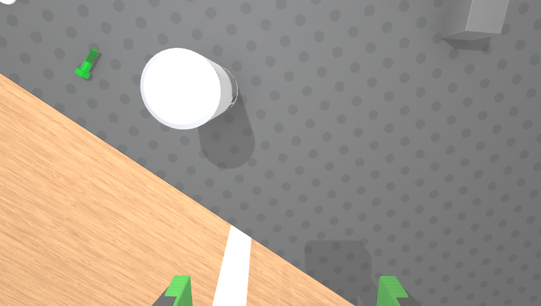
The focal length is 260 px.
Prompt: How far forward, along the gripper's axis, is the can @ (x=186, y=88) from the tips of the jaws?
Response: 7 cm.

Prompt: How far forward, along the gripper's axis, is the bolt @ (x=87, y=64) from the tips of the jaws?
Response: 18 cm.

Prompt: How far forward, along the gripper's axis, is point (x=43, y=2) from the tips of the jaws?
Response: 19 cm.

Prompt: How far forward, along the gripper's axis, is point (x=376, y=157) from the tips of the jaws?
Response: 21 cm.

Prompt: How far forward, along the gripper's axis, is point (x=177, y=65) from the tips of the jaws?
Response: 7 cm.

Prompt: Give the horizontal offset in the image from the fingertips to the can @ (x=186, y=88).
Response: 6 cm to the left.

